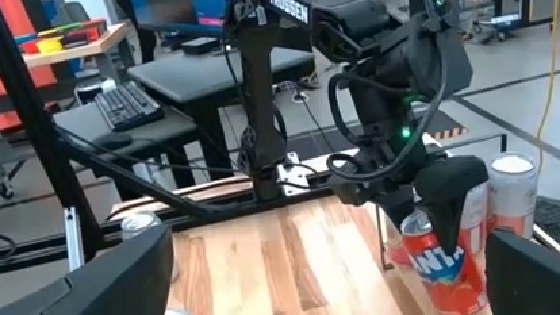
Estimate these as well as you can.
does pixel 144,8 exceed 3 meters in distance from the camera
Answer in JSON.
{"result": false}
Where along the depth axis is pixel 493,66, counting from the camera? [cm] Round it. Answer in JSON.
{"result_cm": 383}
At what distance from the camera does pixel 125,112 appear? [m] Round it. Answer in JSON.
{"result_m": 1.36}
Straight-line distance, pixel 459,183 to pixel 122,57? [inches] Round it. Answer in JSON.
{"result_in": 109}
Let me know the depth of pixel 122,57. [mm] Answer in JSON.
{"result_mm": 2843}
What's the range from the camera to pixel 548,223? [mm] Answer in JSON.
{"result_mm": 1085}
